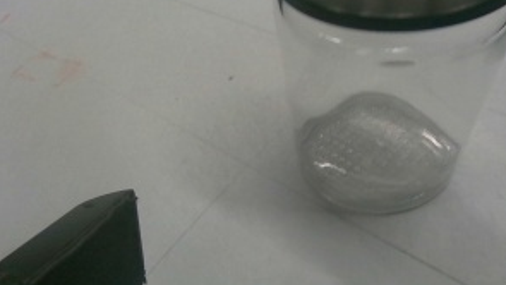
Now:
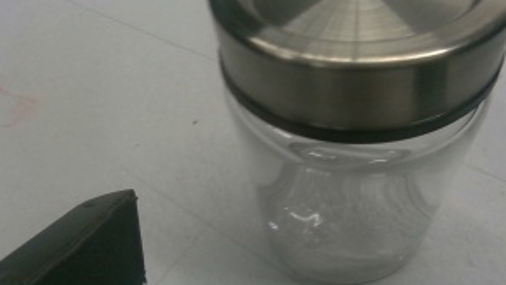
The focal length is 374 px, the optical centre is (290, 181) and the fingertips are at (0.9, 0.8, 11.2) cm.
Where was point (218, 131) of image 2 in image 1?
[253, 85]
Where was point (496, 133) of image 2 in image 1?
out of view
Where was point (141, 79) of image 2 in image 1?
[178, 42]
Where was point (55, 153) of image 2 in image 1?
[101, 108]
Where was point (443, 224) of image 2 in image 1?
[471, 162]
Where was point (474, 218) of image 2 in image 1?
[502, 157]
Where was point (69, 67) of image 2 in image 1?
[110, 34]
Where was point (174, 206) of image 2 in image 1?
[213, 150]
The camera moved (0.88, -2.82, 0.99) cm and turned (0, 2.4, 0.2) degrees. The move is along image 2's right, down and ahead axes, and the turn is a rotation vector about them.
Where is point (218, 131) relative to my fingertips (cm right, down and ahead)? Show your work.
Same point in image 1: (253, 85)
Lens distortion: small
Without the rotation = (253, 85) rotated by (0, -2.4, -0.2) degrees = (237, 85)
Shift in y = 85 - 131 = -46 px
Pixels from centre = 85 - 181 = -96 px
Depth = (focal length * move down - pixels from centre * move ahead) / shift = (374 * (-2.82) - (-96) * 0.99) / (-46) = (-1054.68 - (-95.04)) / (-46) = -959.64 / (-46) = 20.9 cm
Right of the camera = (x - centre x) * depth / focal length = (218 - 290) * 20.9 / 374 = -4.0 cm
Down from the camera = (y - centre y) * depth / focal length = (131 - 181) * 20.9 / 374 = -2.8 cm
From the fingertips = (right, down, depth) - fingertips = (-4.0, -2.8, 20.9) - (0.9, 0.8, 11.2) = (-4.9, -3.6, 9.7) cm
Is that point where the fingertips would close? no
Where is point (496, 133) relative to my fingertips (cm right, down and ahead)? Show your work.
Same point in image 1: out of view, so can't triangulate
Estimated depth: about 19.4 cm
Right of the camera = (x - centre x) * depth / focal length = (496 - 290) * 19.4 / 374 = 10.7 cm
Down from the camera = (y - centre y) * depth / focal length = (133 - 181) * 19.4 / 374 = -2.5 cm
From the fingertips = (right, down, depth) - fingertips = (10.7, -2.5, 19.4) - (0.9, 0.8, 11.2) = (9.8, -3.3, 8.2) cm
Is that point where the fingertips would close? no
